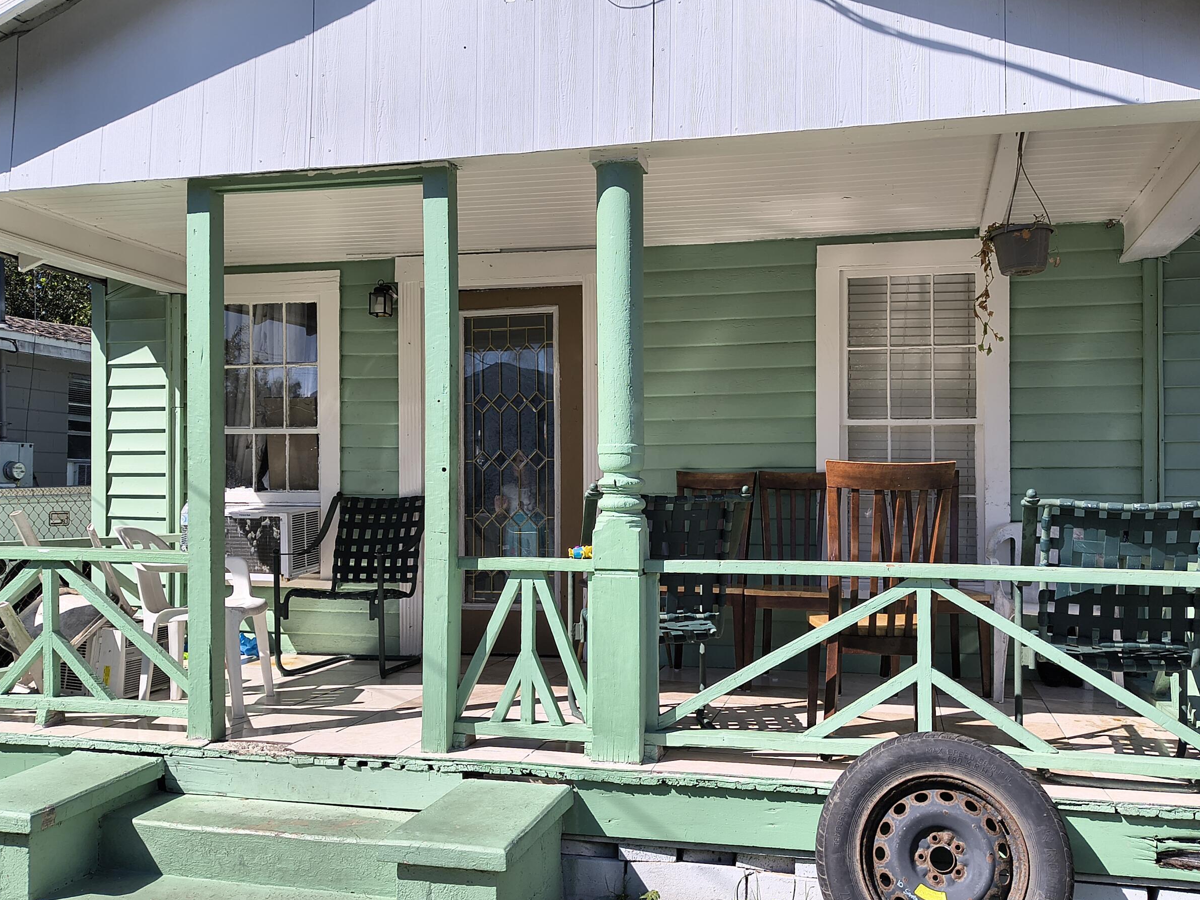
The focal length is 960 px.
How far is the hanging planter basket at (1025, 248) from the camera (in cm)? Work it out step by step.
Edges: (989, 234), (1051, 234)
True size ≈ 26.1 cm
Size in pixels = 1051 − 989 = 62 px
Distance from the camera = focal length × true size ÷ size in pixels = 960 × 26.1 ÷ 62 = 404.1 cm
